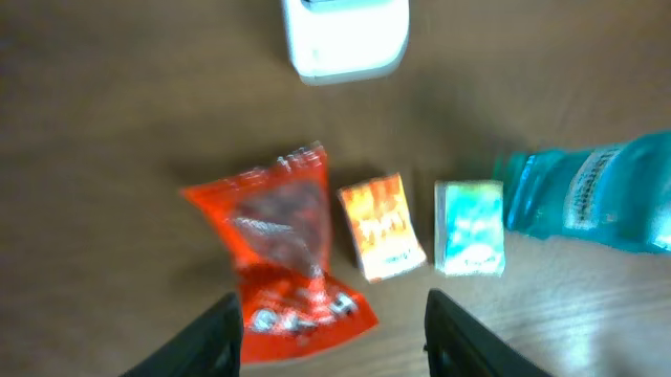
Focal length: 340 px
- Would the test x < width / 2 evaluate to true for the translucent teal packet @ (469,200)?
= no
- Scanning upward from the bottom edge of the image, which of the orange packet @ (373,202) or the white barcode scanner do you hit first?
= the orange packet
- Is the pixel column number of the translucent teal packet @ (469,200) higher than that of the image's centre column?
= yes
